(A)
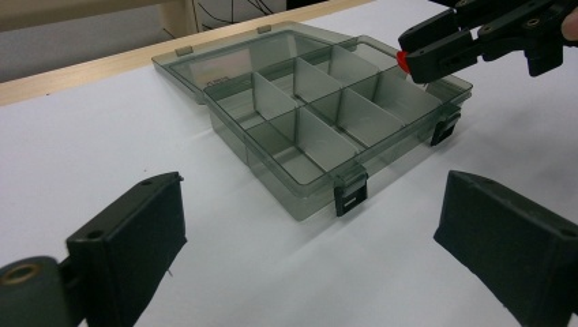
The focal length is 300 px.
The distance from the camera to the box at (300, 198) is 17.7 cm.
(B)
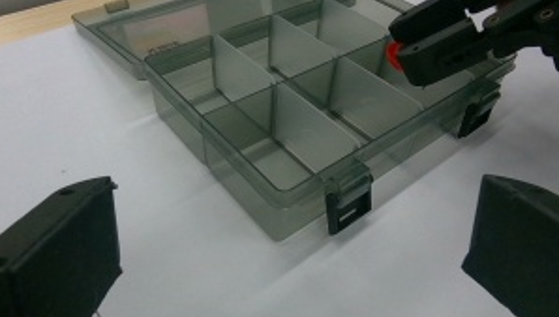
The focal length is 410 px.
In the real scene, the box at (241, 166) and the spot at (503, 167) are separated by 16.7 cm, point to point.
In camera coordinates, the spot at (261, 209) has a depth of 19.8 cm.
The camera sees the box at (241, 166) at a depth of 18.5 cm.
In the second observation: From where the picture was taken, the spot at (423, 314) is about 18.3 cm away.
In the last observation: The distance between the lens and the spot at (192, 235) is 20.3 cm.
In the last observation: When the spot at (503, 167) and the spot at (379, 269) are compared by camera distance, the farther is the spot at (503, 167).
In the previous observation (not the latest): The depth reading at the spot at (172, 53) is 34.8 cm.
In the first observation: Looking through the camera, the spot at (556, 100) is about 32.2 cm away.
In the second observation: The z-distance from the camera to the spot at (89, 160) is 23.4 cm.
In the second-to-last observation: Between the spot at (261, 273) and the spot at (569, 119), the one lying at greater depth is the spot at (569, 119).
